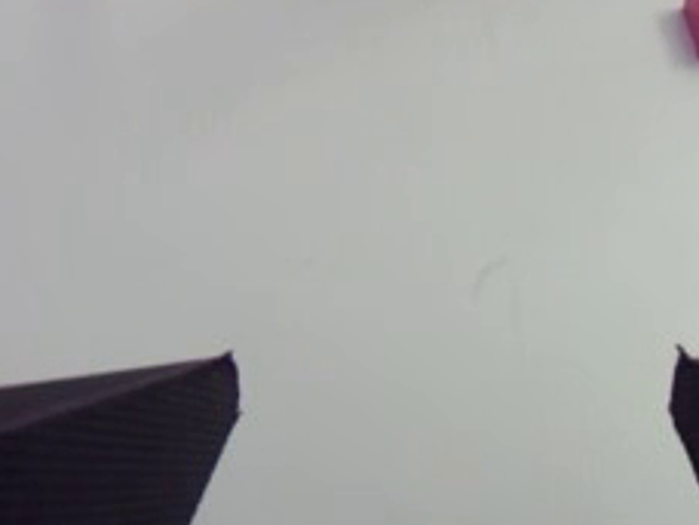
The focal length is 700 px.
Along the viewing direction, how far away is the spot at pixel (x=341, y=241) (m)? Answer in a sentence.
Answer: The spot at pixel (x=341, y=241) is at a depth of 0.252 m.
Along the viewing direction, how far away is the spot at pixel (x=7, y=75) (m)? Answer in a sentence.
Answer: The spot at pixel (x=7, y=75) is at a depth of 0.325 m.
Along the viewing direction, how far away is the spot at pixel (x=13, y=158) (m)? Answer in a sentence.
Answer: The spot at pixel (x=13, y=158) is at a depth of 0.301 m.
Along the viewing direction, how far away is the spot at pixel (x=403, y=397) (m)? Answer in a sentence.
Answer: The spot at pixel (x=403, y=397) is at a depth of 0.226 m.
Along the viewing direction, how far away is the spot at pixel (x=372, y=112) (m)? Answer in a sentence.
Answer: The spot at pixel (x=372, y=112) is at a depth of 0.271 m.
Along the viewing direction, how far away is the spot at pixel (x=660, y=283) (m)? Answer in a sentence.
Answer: The spot at pixel (x=660, y=283) is at a depth of 0.222 m.
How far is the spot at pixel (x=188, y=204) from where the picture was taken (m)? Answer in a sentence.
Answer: The range from the camera to the spot at pixel (x=188, y=204) is 0.271 m.
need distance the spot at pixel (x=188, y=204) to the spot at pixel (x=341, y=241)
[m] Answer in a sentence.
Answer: The estimated distance from the spot at pixel (x=341, y=241) to the spot at pixel (x=188, y=204) is 0.066 m.
